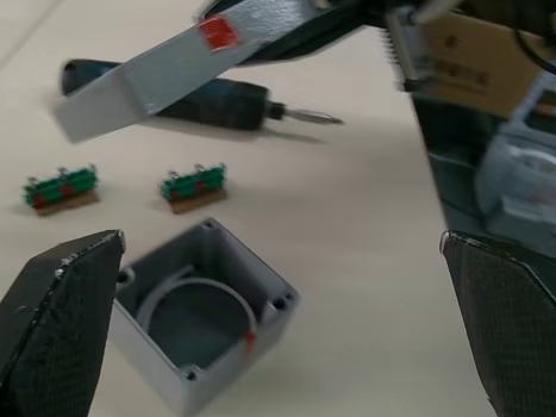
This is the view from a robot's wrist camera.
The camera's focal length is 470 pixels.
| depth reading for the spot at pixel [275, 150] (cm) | 39.8 |
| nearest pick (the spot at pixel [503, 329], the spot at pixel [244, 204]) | spot at pixel [503, 329] |
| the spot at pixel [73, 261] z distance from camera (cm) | 7.3 |
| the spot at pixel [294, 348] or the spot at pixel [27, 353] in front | spot at pixel [27, 353] |
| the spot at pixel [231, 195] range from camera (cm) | 34.9 |
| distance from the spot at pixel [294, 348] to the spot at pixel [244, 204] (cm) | 11.8 |
